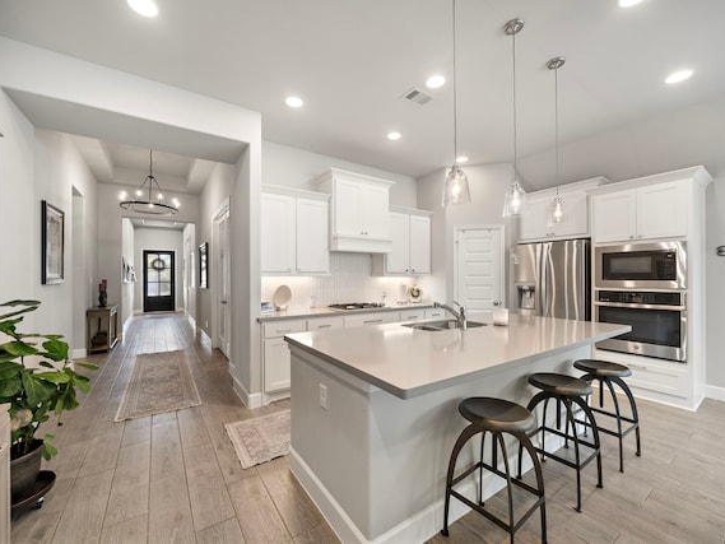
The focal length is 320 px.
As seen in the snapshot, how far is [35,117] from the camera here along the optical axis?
2703 mm

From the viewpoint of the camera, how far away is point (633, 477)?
7.11 feet

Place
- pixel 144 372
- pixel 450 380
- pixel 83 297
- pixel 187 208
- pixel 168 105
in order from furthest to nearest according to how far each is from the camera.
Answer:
pixel 187 208
pixel 83 297
pixel 144 372
pixel 168 105
pixel 450 380

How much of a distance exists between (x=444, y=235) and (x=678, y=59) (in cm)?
311

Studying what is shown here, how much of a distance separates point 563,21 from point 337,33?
1.57 m

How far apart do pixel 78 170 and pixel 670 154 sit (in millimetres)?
7918

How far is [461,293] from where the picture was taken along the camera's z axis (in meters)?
5.06

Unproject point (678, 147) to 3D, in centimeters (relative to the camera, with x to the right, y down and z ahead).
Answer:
(345, -136, 354)

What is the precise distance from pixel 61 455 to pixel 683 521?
403 cm

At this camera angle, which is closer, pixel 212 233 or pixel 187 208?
pixel 212 233

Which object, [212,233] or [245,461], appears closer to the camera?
[245,461]

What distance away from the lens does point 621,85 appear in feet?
9.82

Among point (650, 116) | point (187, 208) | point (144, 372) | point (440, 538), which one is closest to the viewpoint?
point (440, 538)

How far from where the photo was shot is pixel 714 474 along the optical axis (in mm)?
2197

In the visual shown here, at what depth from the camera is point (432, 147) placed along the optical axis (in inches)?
174

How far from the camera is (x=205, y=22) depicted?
2222 millimetres

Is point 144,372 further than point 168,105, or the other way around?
point 144,372

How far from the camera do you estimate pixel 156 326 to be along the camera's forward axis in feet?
27.1

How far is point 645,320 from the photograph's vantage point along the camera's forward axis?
348cm

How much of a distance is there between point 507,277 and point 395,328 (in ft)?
9.71

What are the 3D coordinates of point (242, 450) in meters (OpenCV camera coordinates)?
(-0.92, 1.37, 2.48)

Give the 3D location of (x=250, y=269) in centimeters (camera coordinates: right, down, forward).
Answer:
(-117, -2, 336)

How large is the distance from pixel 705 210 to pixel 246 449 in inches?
200
